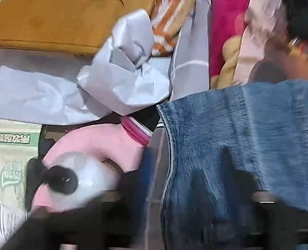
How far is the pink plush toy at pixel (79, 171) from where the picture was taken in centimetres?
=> about 21.4 cm
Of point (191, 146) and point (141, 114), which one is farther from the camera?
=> point (141, 114)
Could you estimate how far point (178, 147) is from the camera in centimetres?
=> about 16.2 cm
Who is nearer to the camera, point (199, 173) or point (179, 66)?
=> point (199, 173)
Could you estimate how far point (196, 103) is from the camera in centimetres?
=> about 18.1 cm
